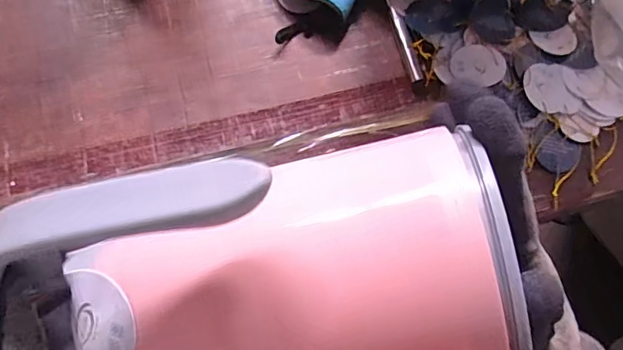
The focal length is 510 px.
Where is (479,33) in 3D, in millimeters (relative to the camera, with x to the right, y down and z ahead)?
(173, -145, 508)

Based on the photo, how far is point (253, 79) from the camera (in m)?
0.51

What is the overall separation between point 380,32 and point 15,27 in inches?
14.65

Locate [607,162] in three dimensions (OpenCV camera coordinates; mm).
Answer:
(285, -12, 476)

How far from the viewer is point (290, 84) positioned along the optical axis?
0.51 m

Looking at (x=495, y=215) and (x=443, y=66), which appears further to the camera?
(x=443, y=66)

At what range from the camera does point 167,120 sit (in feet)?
1.63

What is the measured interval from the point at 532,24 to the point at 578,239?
751 millimetres

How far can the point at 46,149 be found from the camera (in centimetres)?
48.5

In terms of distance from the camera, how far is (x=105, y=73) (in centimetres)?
50.9

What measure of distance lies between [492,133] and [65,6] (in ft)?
1.59

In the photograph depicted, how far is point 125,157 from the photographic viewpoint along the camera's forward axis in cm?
48.2

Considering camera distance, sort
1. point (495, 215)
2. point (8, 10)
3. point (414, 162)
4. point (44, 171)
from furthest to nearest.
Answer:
point (8, 10) → point (44, 171) → point (414, 162) → point (495, 215)

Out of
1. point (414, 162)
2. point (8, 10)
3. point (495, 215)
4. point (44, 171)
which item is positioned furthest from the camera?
point (8, 10)

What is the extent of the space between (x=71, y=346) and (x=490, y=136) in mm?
206

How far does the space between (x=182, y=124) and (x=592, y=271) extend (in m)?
0.98

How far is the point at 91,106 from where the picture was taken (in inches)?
19.64

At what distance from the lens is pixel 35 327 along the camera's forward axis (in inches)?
8.69

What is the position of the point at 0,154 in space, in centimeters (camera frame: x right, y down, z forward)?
(-28.2, -1.9, 48.2)

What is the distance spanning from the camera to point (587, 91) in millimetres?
499

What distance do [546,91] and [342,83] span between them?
0.20 metres

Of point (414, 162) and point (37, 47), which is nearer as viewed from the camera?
point (414, 162)
